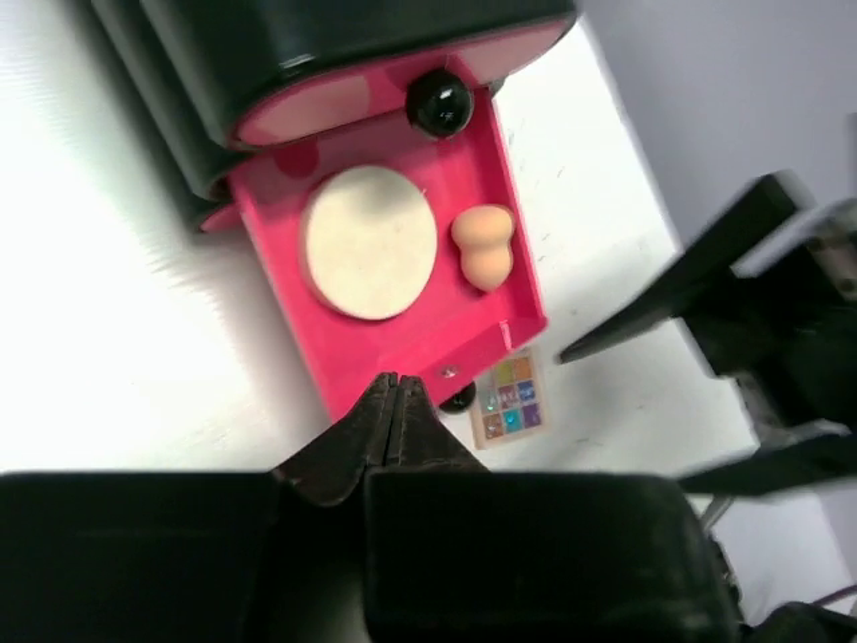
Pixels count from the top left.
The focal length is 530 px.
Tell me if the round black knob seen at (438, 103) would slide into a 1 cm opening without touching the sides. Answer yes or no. No
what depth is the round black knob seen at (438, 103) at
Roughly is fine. 23 cm
